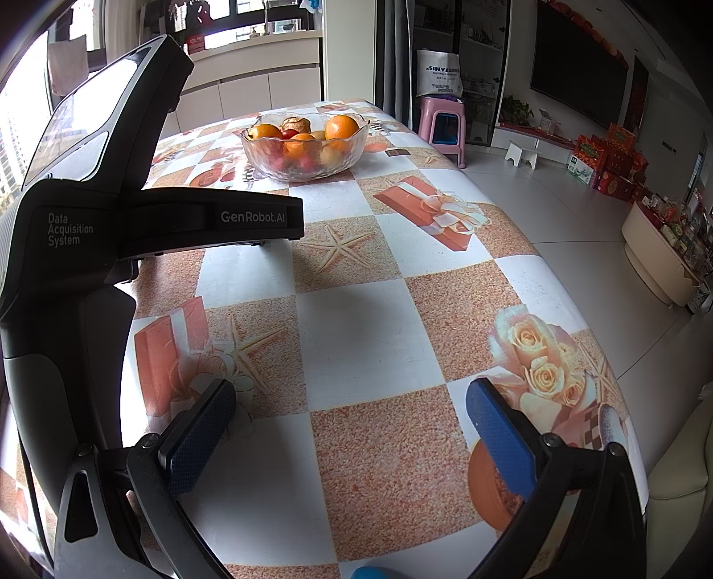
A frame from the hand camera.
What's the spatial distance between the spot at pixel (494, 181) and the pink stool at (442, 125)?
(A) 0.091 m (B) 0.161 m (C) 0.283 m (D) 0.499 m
D
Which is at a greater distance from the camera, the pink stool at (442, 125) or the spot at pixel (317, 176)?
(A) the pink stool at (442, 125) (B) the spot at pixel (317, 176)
A
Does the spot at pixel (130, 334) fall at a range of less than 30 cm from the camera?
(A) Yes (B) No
A
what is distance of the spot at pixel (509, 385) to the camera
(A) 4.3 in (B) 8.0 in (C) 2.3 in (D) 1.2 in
A
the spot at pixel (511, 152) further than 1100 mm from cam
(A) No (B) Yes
B
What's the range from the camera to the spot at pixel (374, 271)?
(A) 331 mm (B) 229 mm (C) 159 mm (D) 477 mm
C
